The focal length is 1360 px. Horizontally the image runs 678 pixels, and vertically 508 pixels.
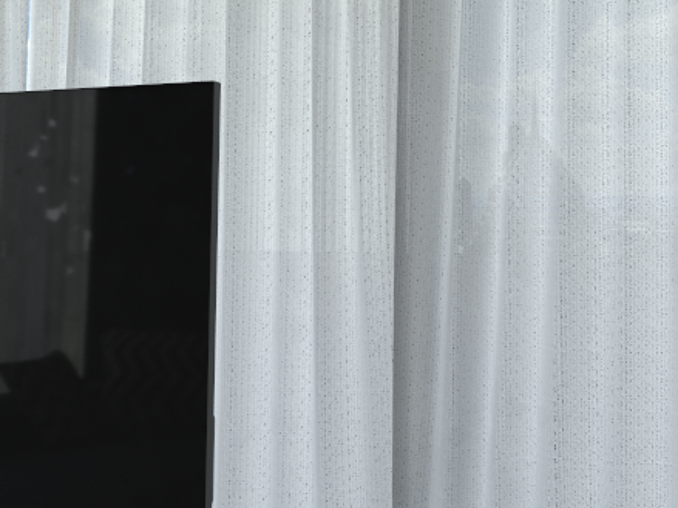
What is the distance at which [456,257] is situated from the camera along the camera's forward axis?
3.00 meters

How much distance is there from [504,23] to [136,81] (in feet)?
3.31

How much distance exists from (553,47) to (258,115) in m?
0.75

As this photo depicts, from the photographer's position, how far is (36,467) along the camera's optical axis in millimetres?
1910

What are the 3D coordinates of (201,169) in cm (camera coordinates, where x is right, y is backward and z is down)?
(-18, -180, -11)

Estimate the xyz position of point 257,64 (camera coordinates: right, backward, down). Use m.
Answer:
(-0.20, -3.33, -0.47)

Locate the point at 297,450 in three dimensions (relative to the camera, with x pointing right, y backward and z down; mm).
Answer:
(-100, -3265, 462)

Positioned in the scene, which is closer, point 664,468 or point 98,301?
point 98,301

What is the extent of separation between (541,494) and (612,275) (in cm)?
49

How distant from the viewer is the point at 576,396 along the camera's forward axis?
2931 millimetres

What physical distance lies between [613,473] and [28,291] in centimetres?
145

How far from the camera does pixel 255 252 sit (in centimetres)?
332

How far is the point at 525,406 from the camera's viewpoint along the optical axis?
3017mm

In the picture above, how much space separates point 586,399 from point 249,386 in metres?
0.83

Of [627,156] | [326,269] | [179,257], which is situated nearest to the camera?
[179,257]

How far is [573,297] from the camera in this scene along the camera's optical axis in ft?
9.58

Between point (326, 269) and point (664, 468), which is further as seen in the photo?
point (326, 269)

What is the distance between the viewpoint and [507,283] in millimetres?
2993

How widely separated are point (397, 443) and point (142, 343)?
137 centimetres

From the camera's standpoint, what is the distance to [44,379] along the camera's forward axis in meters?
1.91

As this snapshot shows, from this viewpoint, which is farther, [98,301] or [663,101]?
[663,101]

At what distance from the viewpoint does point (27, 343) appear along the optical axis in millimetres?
1921

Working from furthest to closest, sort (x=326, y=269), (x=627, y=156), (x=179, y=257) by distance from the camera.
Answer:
(x=326, y=269) → (x=627, y=156) → (x=179, y=257)
